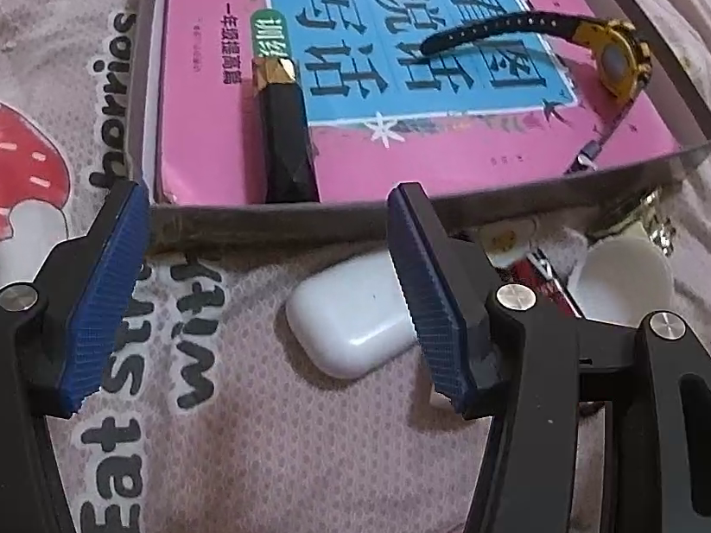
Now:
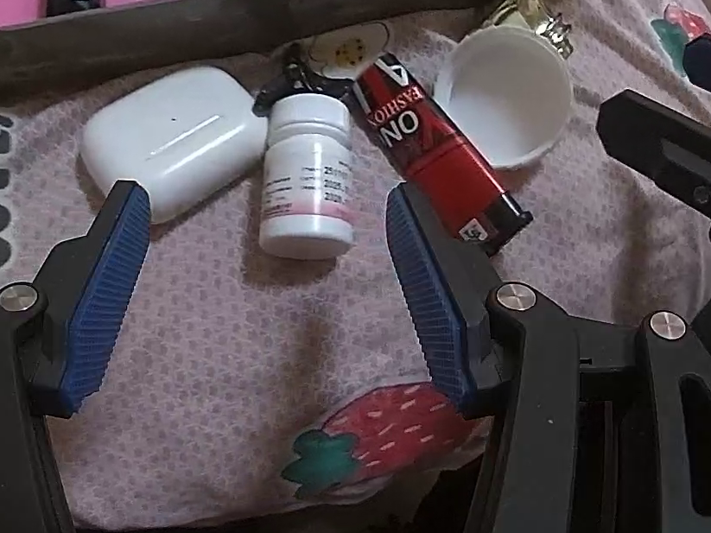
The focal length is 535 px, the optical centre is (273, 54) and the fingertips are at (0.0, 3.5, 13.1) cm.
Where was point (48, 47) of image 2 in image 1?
[267, 221]
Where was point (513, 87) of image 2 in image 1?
[627, 282]
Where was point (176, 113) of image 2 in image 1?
[376, 291]
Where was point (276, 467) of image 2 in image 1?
out of view
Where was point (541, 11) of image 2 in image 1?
[655, 218]
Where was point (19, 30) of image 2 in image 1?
[252, 211]
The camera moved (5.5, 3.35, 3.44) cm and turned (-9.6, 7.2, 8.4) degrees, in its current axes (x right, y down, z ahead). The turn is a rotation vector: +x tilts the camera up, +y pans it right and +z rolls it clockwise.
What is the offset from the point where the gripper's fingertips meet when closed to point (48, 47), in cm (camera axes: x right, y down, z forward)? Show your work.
Match in image 1: (267, 221)
Lens distortion: too large to triangulate
Depth by eye ≈ 16.2 cm
Right of the camera ≈ -7.3 cm
Down from the camera ≈ -0.2 cm
From the fingertips = (right, down, depth) - fingertips = (-7.3, -0.2, 16.2) - (0.0, 3.5, 13.1) = (-7.3, -3.7, 3.1) cm
If I closed now, would that point be between the fingertips? no
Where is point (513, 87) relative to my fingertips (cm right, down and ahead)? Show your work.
Match in image 1: (627, 282)
Lens distortion: too large to triangulate
Depth by eye ≈ 17.4 cm
Right of the camera ≈ 8.4 cm
Down from the camera ≈ 1.2 cm
From the fingertips = (right, down, depth) - fingertips = (8.4, 1.2, 17.4) - (0.0, 3.5, 13.1) = (8.4, -2.3, 4.3) cm
If I closed now, would that point be between the fingertips? no
